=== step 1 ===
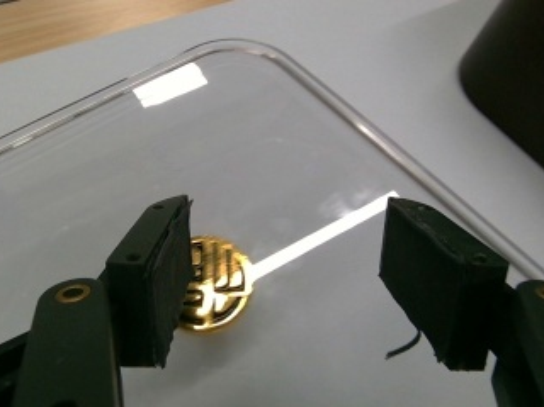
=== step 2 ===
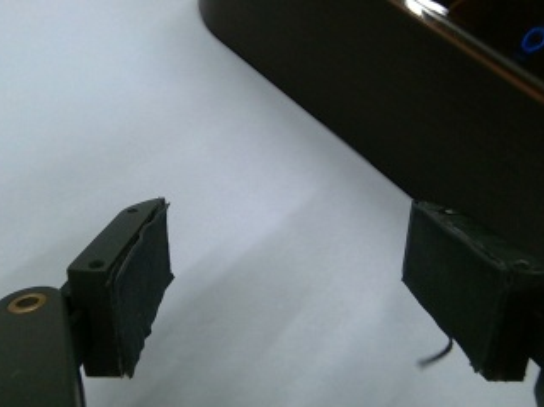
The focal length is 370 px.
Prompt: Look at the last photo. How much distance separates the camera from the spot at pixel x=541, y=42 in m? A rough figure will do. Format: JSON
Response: {"answer_m": 0.20}

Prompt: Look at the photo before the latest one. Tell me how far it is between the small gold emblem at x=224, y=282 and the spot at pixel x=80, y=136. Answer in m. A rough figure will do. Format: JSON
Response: {"answer_m": 0.12}

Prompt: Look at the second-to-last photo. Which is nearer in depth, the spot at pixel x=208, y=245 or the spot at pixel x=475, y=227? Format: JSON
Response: {"answer": "spot at pixel x=208, y=245"}

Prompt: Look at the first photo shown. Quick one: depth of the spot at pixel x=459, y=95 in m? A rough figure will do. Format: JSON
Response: {"answer_m": 0.23}

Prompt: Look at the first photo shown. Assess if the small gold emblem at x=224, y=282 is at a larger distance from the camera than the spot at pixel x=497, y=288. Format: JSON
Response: {"answer": true}

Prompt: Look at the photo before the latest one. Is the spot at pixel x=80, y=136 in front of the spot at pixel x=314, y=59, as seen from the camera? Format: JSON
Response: {"answer": true}

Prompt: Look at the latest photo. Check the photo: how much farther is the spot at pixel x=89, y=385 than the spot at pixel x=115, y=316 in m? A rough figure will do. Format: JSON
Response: {"answer_m": 0.04}

